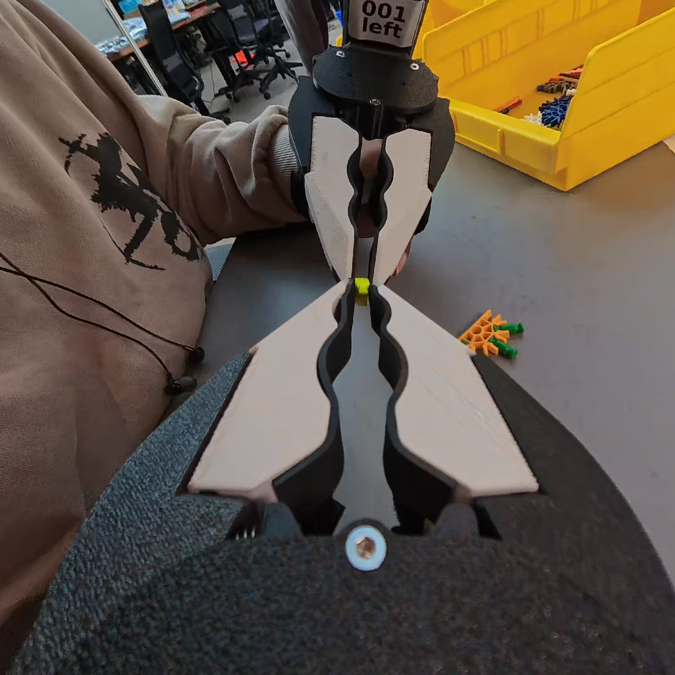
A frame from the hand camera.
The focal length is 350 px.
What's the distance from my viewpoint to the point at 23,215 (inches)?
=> About 9.1 inches.
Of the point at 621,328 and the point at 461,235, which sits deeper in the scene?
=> The point at 461,235.
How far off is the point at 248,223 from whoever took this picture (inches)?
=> About 15.1 inches.
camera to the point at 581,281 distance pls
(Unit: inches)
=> About 8.5 inches.
